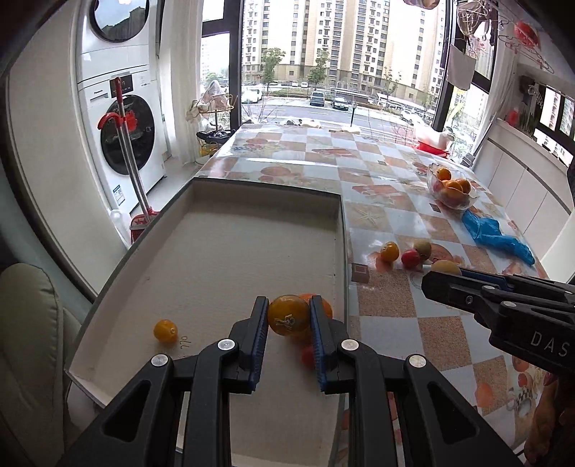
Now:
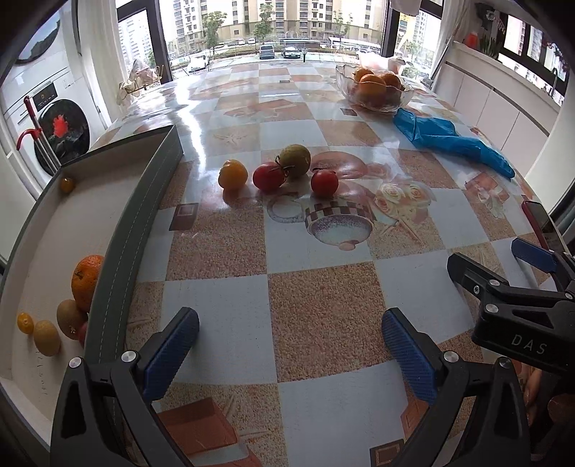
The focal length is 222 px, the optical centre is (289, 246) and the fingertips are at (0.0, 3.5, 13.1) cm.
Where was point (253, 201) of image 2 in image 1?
[401, 272]
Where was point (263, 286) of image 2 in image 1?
[416, 323]
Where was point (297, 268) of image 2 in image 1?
[429, 315]
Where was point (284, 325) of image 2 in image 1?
[427, 344]
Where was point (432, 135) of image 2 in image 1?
[486, 234]
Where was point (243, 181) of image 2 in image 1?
[396, 258]
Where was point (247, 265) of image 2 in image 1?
[407, 311]
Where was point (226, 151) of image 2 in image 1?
[368, 227]
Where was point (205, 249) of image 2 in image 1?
[381, 298]
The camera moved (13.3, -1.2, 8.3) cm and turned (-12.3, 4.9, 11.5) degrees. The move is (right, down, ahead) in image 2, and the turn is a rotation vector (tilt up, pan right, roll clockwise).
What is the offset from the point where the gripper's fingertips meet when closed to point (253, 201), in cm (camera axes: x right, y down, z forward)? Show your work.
Match in image 1: (401, 272)
Lens distortion: too large to triangulate
Depth by eye ≈ 15.8 cm
Right of the camera = (x - centre x) × depth / focal length = (253 - 289) × 15.8 / 222 = -2.6 cm
Down from the camera = (y - centre y) × depth / focal length = (201 - 246) × 15.8 / 222 = -3.2 cm
From the fingertips = (right, down, depth) - fingertips = (-2.6, -3.2, 15.8) - (0.0, 3.5, 13.1) = (-2.6, -6.7, 2.7) cm
Between the fingers? no
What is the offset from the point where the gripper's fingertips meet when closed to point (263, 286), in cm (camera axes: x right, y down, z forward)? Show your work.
Match in image 1: (416, 323)
Lens distortion: too large to triangulate
Depth by eye ≈ 12.4 cm
Right of the camera = (x - centre x) × depth / focal length = (263 - 289) × 12.4 / 222 = -1.5 cm
Down from the camera = (y - centre y) × depth / focal length = (286 - 246) × 12.4 / 222 = 2.2 cm
From the fingertips = (right, down, depth) - fingertips = (-1.5, 2.2, 12.4) - (0.0, 3.5, 13.1) = (-1.5, -1.3, -0.7) cm
Between the fingers? maybe
